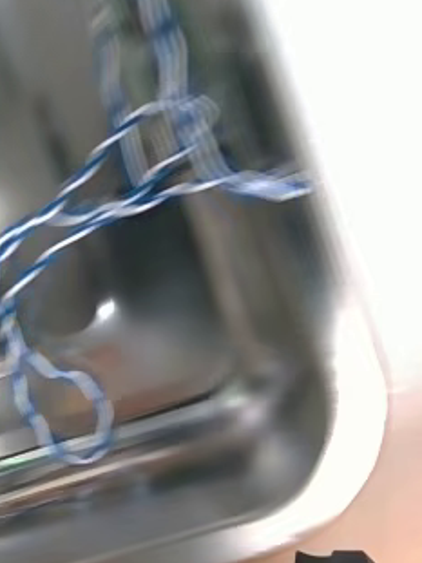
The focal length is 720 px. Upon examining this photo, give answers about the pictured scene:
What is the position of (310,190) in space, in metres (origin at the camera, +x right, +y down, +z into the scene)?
(0.022, -0.020, 0.160)

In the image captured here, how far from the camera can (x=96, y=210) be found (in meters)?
0.19

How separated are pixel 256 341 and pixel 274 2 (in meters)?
0.09

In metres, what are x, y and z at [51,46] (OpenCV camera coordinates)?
(-0.041, -0.060, 0.176)

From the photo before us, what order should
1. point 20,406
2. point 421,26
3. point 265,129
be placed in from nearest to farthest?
1. point 265,129
2. point 421,26
3. point 20,406

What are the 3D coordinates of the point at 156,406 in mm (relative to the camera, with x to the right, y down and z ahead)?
(-15, 35, 202)

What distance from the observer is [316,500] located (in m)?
0.18

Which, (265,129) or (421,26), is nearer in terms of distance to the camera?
(265,129)

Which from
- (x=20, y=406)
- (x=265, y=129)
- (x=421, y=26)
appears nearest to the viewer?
(x=265, y=129)

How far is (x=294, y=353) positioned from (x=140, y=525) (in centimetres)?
5.9

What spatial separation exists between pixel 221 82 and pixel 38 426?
11.0cm

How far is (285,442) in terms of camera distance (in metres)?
0.19

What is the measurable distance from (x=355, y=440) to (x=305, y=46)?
0.10 meters

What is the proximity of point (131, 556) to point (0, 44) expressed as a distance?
0.13 m

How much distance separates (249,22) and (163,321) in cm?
8.3

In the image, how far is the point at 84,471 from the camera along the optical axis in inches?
8.00

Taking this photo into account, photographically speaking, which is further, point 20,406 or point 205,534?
point 20,406

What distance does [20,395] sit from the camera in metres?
0.20

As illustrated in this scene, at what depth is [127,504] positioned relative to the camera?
19.2cm

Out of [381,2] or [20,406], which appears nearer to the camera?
[381,2]

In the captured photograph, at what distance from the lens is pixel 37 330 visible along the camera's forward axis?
195 millimetres

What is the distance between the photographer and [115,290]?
0.19 m

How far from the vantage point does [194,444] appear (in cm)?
19.9
